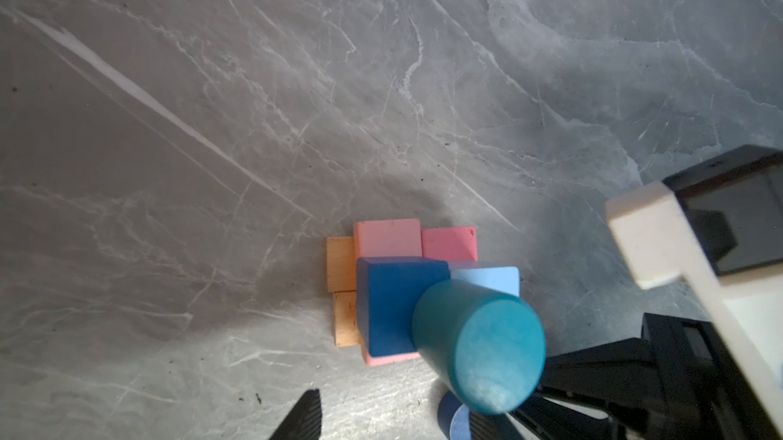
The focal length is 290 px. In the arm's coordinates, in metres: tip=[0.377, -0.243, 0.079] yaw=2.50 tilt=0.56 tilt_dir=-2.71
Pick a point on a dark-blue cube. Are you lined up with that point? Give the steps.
Dark-blue cube: pixel (391, 300)
Spot straight below the gripper: (368, 363)
Error right in the image ≈ 0.000 m
Error up in the image ≈ 0.033 m
Image right, in the arm's axes = (cos(yaw), sin(yaw)) = (cos(2.50), sin(2.50)) = (-0.801, 0.598)
Image up, in the arm's axes = (-sin(yaw), cos(yaw)) = (-0.598, -0.801)
Move = error right * image right + error up * image up = 0.000 * (-0.801, 0.598) + 0.033 * (-0.598, -0.801) = (-0.020, -0.026) m
Goal = tip + move = (0.377, -0.243) + (-0.020, -0.026) = (0.357, -0.269) m
Length of the move = sqrt((-0.020)^2 + (-0.026)^2) = 0.033 m
Lined up (within 0.02 m)? 0.033 >= 0.02, so no
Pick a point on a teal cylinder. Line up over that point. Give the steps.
Teal cylinder: pixel (485, 345)
Spot straight below the gripper: (368, 363)
Error right in the image ≈ 0.017 m
Error up in the image ≈ 0.025 m
Image right, in the arm's axes = (cos(yaw), sin(yaw)) = (cos(2.50), sin(2.50)) = (-0.801, 0.598)
Image up, in the arm's axes = (-sin(yaw), cos(yaw)) = (-0.598, -0.801)
Move = error right * image right + error up * image up = 0.017 * (-0.801, 0.598) + 0.025 * (-0.598, -0.801) = (-0.029, -0.010) m
Goal = tip + move = (0.377, -0.243) + (-0.029, -0.010) = (0.348, -0.253) m
Length of the move = sqrt((-0.029)^2 + (-0.010)^2) = 0.031 m
Lined up before moving (within 0.02 m)? 0.031 >= 0.02, so no
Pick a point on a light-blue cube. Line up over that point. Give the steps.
Light-blue cube: pixel (490, 277)
Spot straight below the gripper: (368, 363)
Error right in the image ≈ 0.040 m
Error up in the image ≈ 0.039 m
Image right, in the arm's axes = (cos(yaw), sin(yaw)) = (cos(2.50), sin(2.50)) = (-0.801, 0.598)
Image up, in the arm's axes = (-sin(yaw), cos(yaw)) = (-0.598, -0.801)
Move = error right * image right + error up * image up = 0.040 * (-0.801, 0.598) + 0.039 * (-0.598, -0.801) = (-0.055, -0.007) m
Goal = tip + move = (0.377, -0.243) + (-0.055, -0.007) = (0.322, -0.250) m
Length of the move = sqrt((-0.055)^2 + (-0.007)^2) = 0.055 m
Lined up before moving (within 0.02 m)? 0.055 >= 0.02, so no
